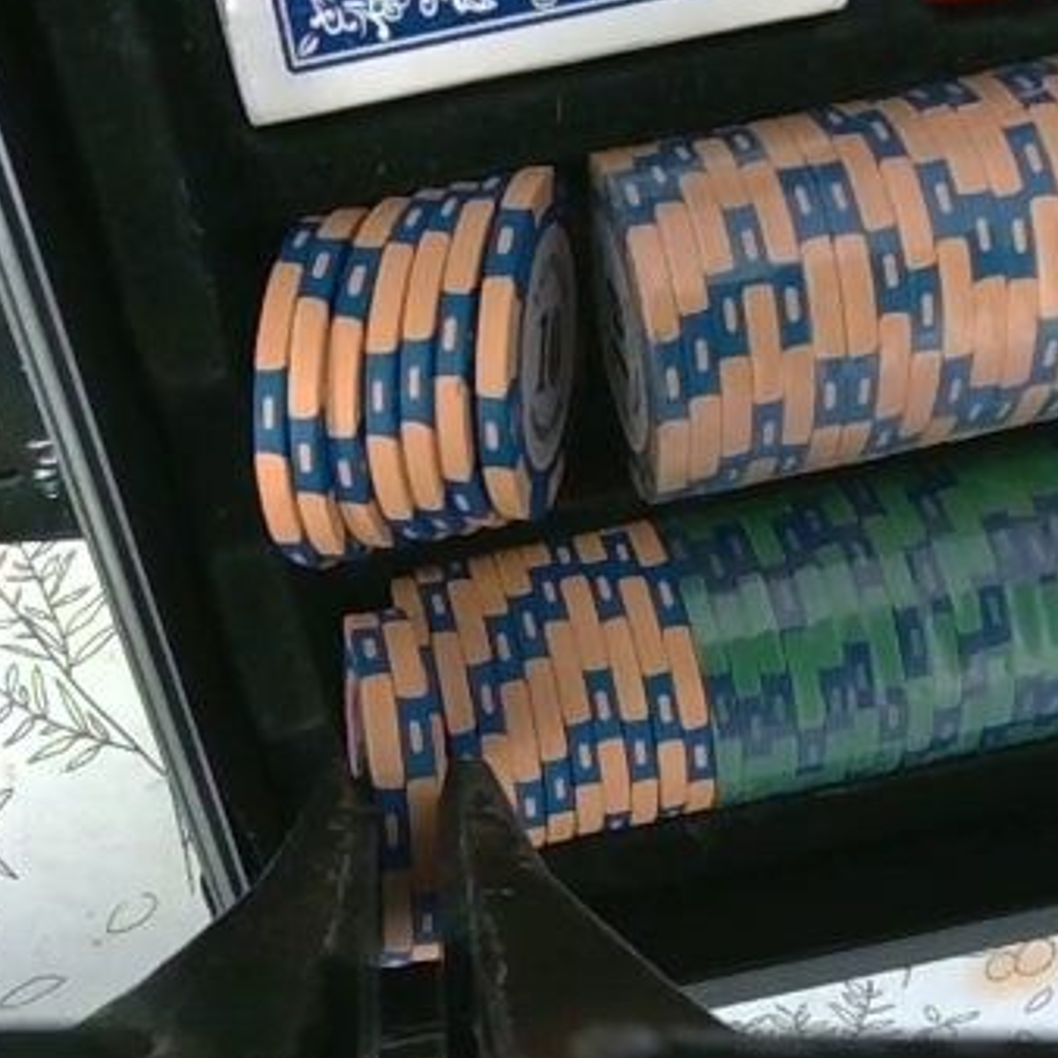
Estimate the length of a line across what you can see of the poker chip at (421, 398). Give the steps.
Real size: about 3.6 cm
Endpoints: (380, 203), (450, 533)
Size in pixels = sqrt((450 - 380)^2 + (533 - 203)^2) = 337 px
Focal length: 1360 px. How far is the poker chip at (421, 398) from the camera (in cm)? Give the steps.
Depth = focal length * real size / size in pixels = 1360 * 3.6 / 337 = 14.5 cm
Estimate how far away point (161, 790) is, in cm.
21.4
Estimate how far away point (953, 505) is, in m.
0.161
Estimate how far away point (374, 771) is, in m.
0.150
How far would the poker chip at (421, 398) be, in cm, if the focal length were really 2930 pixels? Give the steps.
Depth = focal length * real size / size in pixels = 2930 * 3.6 / 337 = 31.3 cm
